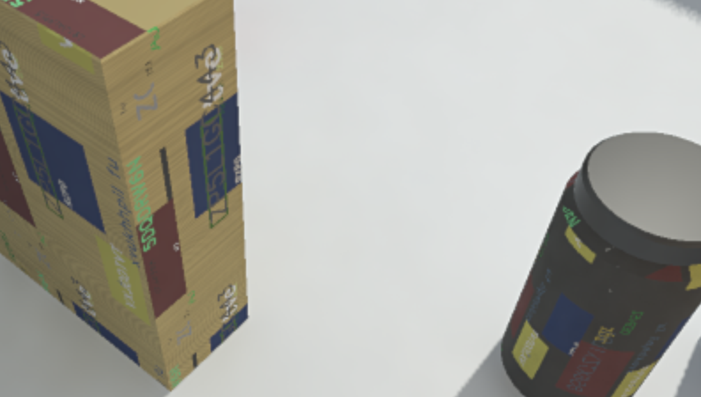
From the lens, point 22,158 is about 34.4 centimetres away.
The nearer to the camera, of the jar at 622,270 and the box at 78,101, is the box.
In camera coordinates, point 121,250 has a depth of 33.3 centimetres.
